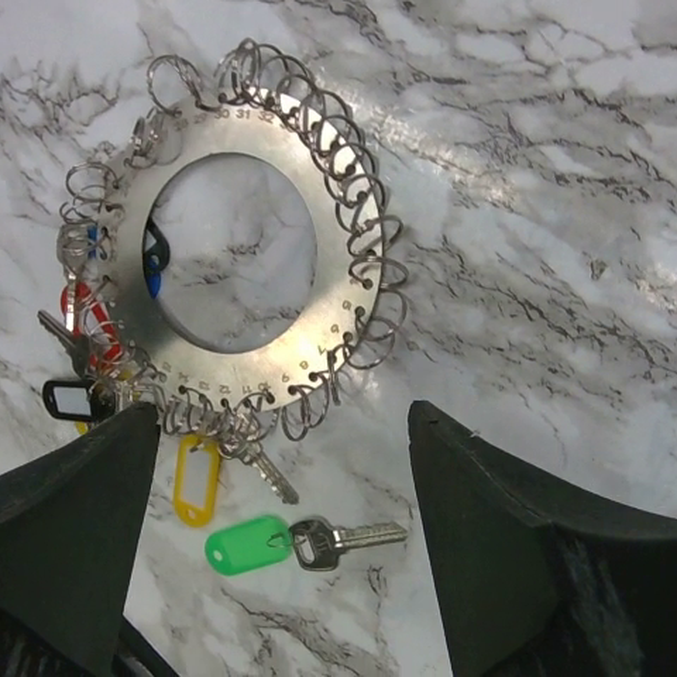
Check whether the green-tagged key located at (x=253, y=543) lies right of the TCP.
=> no
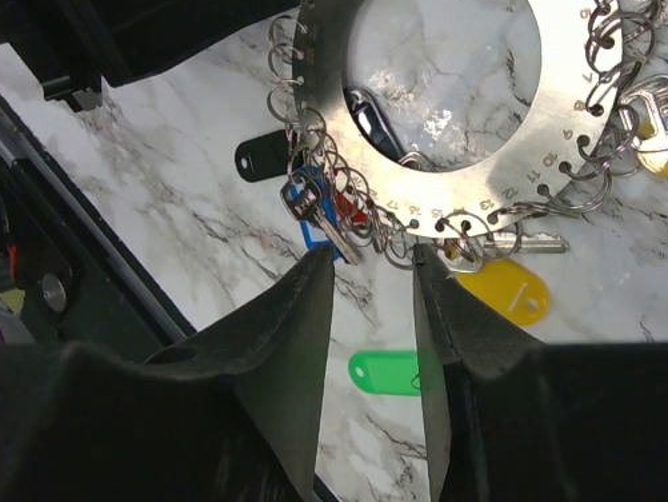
Check whether the black-tagged key located at (x=263, y=156) lies right of the TCP.
=> no
